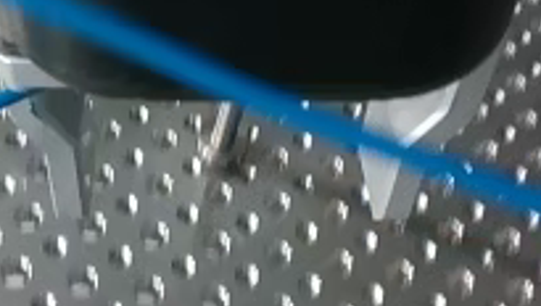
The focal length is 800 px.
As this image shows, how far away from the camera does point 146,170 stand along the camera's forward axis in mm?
266

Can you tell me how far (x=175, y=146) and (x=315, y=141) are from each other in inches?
2.03

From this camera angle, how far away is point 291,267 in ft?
0.840

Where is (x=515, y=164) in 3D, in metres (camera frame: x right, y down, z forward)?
(0.090, 0.004, 0.310)

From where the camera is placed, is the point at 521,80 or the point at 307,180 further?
the point at 521,80

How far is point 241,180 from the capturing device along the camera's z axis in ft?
0.897

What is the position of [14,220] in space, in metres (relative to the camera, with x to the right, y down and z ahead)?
(-0.079, 0.021, 0.241)

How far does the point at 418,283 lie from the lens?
0.264 m

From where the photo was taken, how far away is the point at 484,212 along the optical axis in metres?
0.290

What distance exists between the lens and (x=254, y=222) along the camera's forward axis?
10.31 inches

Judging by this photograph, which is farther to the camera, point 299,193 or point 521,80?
point 521,80

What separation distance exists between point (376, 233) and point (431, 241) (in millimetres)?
19

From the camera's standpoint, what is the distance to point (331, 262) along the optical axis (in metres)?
0.260

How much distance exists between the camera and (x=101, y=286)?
0.234 meters

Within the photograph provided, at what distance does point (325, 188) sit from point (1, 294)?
11.5cm

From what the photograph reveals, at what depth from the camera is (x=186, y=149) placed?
0.276 meters

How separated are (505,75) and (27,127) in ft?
0.642

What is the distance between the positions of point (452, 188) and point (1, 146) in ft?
0.516

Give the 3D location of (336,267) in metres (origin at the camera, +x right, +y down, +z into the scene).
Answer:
(0.021, 0.036, 0.259)

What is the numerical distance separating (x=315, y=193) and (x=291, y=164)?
0.045ft
